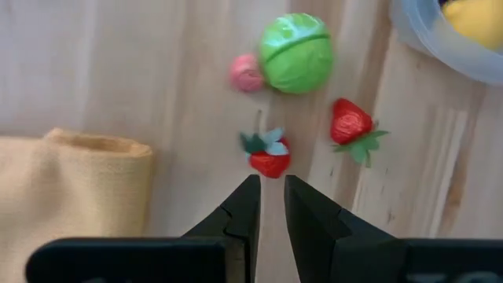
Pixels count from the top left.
Question: If you read the image row by row starting at the top edge, which of the green ball or the small red toy strawberry at (355, 133) comes up first?
Answer: the green ball

Question: In a selfie-style mirrored version of this photo, is the small red toy strawberry at (355, 133) on the left side?
Answer: yes

Question: Should an alarm that triggers when the small red toy strawberry at (355, 133) is left of the gripper in the camera view stay silent?
Answer: yes

